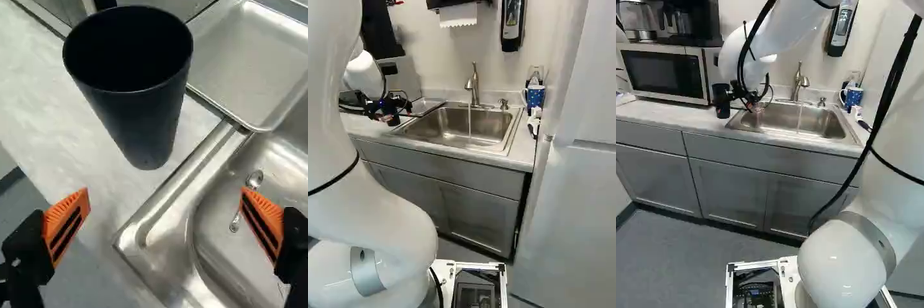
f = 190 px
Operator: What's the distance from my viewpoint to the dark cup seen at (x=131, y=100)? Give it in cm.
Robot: 12.1
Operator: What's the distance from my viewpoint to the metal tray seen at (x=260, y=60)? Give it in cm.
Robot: 35.0
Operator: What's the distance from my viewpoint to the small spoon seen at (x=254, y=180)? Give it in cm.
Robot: 45.9
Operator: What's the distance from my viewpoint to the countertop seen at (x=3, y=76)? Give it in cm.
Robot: 36.1
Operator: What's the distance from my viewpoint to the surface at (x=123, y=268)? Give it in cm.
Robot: 22.9
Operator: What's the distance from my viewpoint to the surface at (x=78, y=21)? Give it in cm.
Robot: 26.4
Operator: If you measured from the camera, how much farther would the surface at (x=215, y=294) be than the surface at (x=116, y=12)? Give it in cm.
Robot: 6.7
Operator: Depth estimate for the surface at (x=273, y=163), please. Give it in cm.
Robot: 47.0
